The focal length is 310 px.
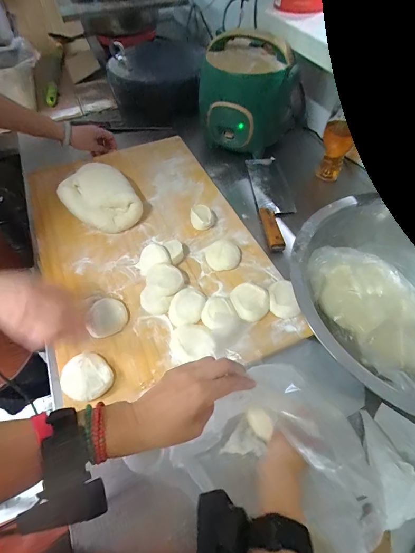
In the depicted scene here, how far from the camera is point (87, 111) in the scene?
101.5 centimetres

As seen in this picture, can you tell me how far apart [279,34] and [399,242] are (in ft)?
1.850

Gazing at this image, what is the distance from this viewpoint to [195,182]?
0.758 m

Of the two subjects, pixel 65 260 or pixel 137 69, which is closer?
pixel 65 260

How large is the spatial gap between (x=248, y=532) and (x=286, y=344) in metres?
0.277

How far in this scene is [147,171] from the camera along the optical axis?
31.13 inches

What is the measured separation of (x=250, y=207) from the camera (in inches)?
28.76

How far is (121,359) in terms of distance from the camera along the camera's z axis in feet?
1.596

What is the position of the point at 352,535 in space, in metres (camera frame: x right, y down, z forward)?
(0.143, 0.257, 0.303)

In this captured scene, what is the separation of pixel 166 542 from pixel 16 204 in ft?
4.212

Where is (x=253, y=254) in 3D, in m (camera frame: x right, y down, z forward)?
(0.091, -0.045, 0.611)

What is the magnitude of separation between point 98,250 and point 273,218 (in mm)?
377

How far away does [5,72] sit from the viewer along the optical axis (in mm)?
833

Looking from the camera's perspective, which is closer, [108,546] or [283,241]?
[108,546]

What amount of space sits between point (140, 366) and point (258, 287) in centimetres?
24.0

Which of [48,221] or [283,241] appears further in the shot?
[48,221]

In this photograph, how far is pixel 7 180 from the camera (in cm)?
121.7

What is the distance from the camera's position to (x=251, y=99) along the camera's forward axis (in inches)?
28.52

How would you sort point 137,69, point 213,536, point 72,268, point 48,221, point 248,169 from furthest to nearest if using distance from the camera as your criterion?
point 137,69, point 248,169, point 48,221, point 72,268, point 213,536

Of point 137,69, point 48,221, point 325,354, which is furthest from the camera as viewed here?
point 137,69

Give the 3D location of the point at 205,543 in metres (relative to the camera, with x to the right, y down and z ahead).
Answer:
(-0.002, 0.229, 0.263)

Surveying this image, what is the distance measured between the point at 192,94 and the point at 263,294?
0.648 m

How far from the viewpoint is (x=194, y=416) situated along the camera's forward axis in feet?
0.972
